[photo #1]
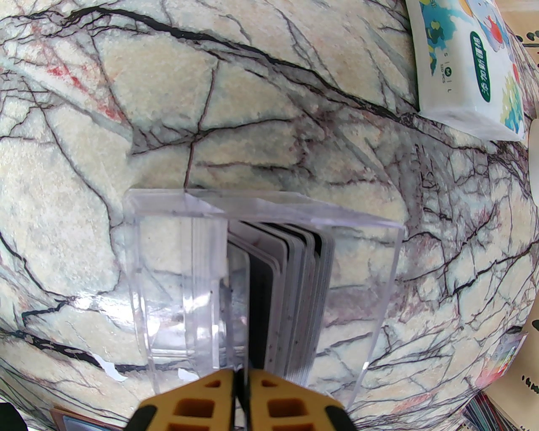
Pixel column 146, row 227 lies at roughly 146mm from the camera.
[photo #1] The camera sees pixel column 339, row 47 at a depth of 138mm.
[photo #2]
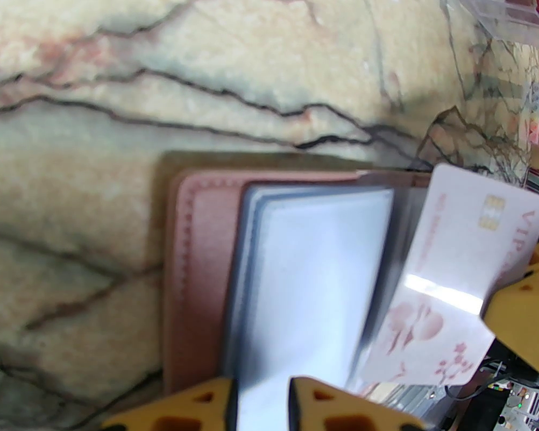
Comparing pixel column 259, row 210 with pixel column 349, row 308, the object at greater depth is pixel column 349, row 308.
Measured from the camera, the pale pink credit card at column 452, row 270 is 110mm away.
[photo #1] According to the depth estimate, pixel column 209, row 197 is 139mm from the camera.
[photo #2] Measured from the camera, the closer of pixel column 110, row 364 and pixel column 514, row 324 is pixel column 110, row 364.
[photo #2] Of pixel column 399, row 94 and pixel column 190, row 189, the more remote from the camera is pixel column 399, row 94.
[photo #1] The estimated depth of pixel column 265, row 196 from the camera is 150mm.
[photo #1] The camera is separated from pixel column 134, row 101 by 131mm.
